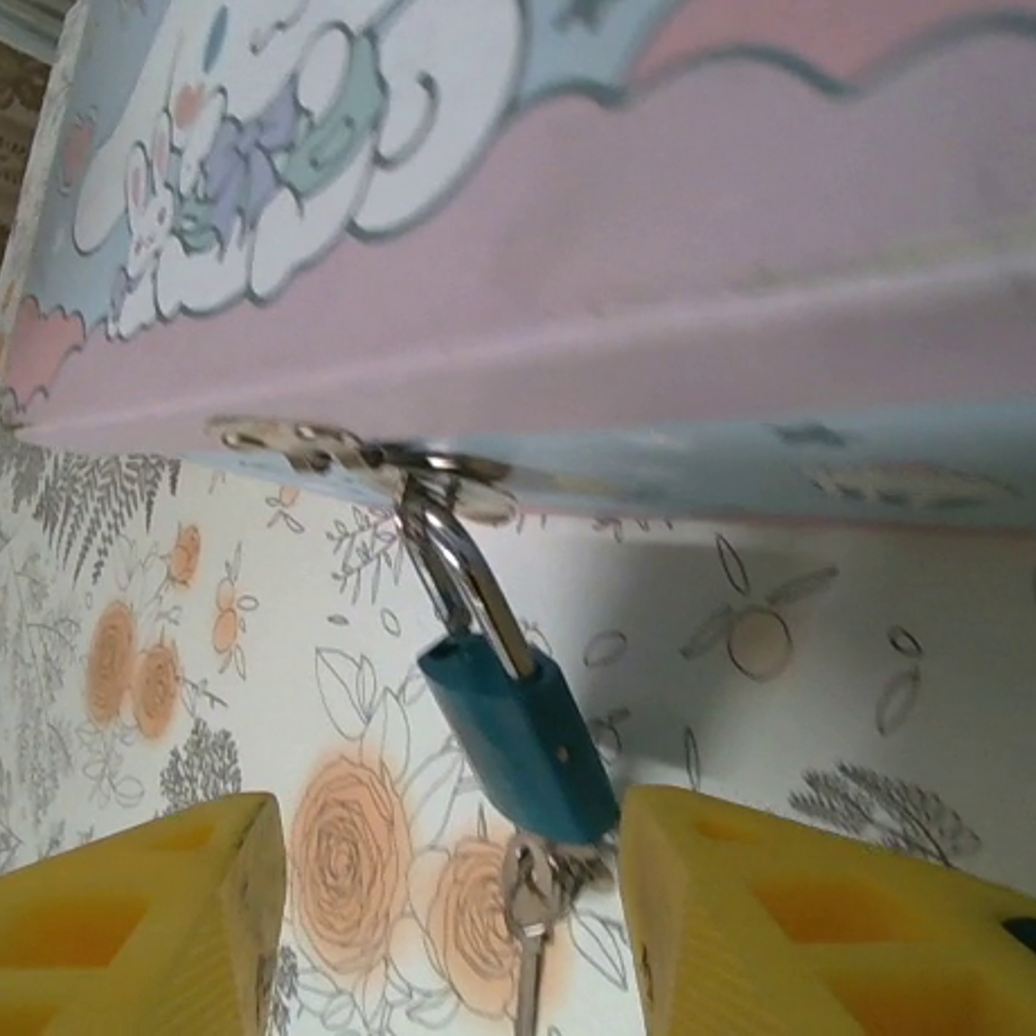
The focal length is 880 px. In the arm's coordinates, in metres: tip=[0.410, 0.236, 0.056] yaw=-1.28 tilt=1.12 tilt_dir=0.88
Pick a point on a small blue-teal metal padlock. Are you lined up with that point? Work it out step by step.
Small blue-teal metal padlock: at (507, 703)
Where the gripper would land, going straight down: (613, 833)
Offset right in the image ≈ -0.002 m
Offset up in the image ≈ 0.015 m
Image right, in the arm's axes = (cos(yaw), sin(yaw)) = (cos(-1.28), sin(-1.28)) = (0.287, -0.958)
Image up, in the arm's axes = (-sin(yaw), cos(yaw)) = (0.958, 0.287)
Move = offset right × image right + offset up × image up = -0.002 × (0.287, -0.958) + 0.015 × (0.958, 0.287) = (0.014, 0.006) m
Target = tip + move = (0.410, 0.236) + (0.014, 0.006) = (0.424, 0.242) m
Distance to move = √(0.014² + 0.006²) = 0.015 m
Lined up (within 0.02 m)? 0.015 < 0.02, so yes
